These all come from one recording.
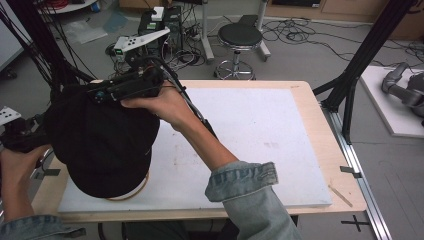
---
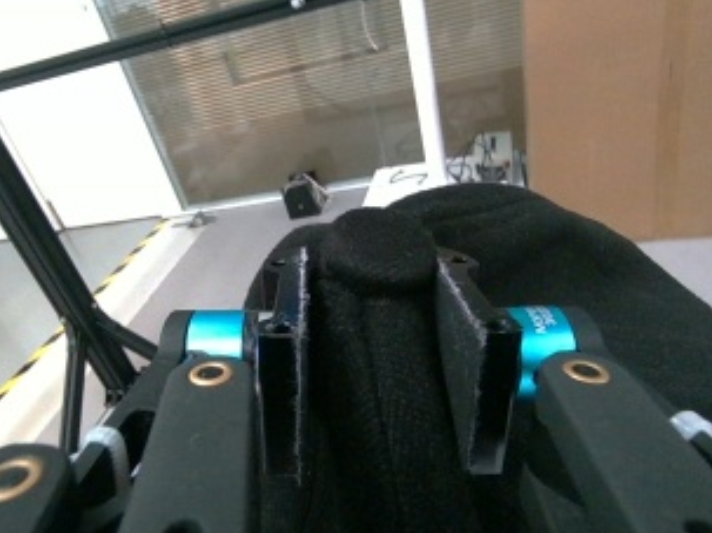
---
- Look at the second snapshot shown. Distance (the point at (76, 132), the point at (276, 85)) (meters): 1.29
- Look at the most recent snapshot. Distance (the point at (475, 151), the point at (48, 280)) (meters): 1.73
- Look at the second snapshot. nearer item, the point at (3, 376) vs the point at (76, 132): point at (3, 376)
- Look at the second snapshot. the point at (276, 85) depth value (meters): 2.45
